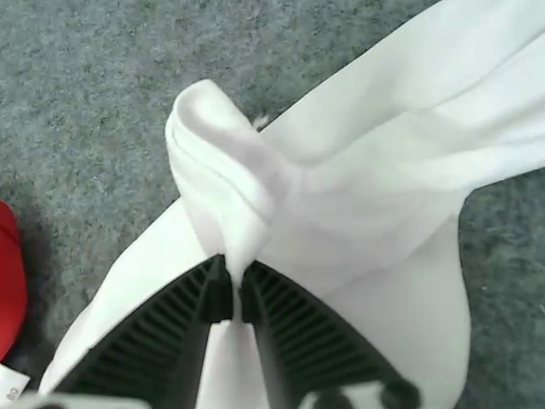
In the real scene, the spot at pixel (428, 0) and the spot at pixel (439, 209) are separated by 104 mm, point to point.
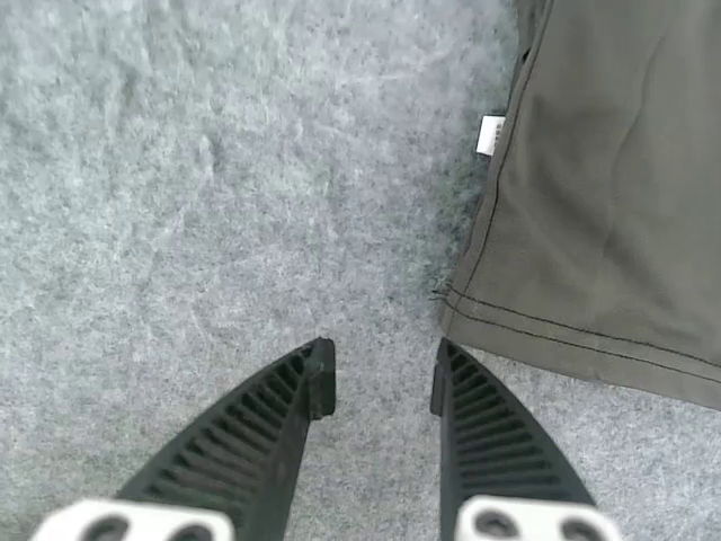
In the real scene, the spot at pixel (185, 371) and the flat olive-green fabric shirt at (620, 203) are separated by 185 mm, point to point.
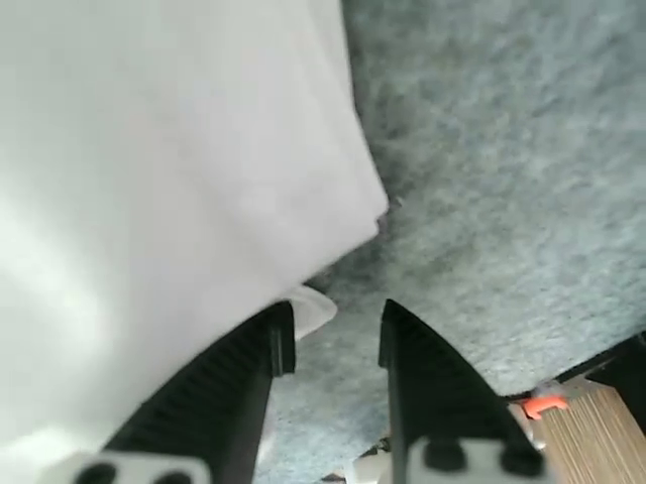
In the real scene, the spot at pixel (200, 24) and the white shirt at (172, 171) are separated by 28 mm, point to point.
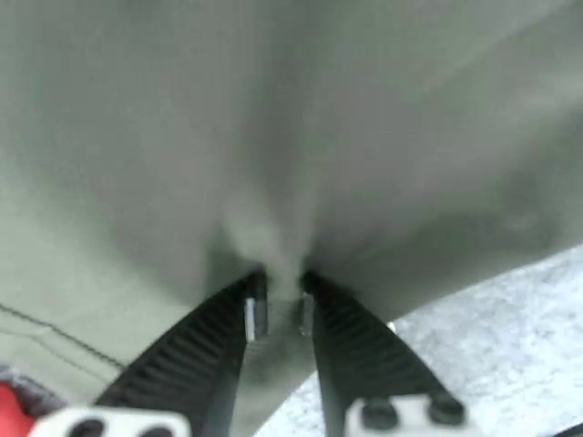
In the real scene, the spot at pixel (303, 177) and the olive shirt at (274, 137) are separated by 15 mm, point to point.
